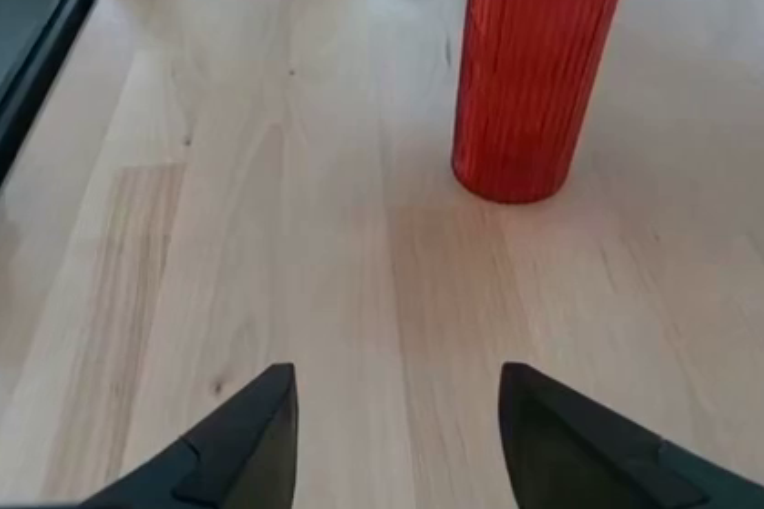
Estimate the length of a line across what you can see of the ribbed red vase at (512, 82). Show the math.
Actual size ≈ 4.9 cm
Endpoints: (459, 76), (592, 91)
Apparent size = √((592 - 459)² + (91 - 76)²) = 134 px
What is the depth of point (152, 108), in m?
0.323
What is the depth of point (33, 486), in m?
0.191
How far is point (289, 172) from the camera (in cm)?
27.9
